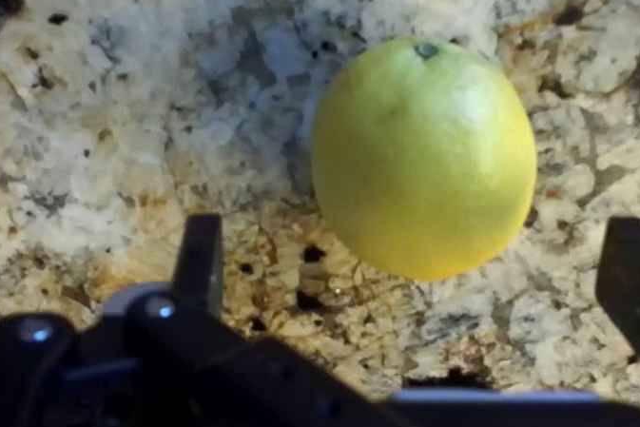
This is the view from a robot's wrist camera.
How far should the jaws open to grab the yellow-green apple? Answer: Best guess: 2.2 inches.
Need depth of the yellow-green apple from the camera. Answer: It's about 6.3 inches away.
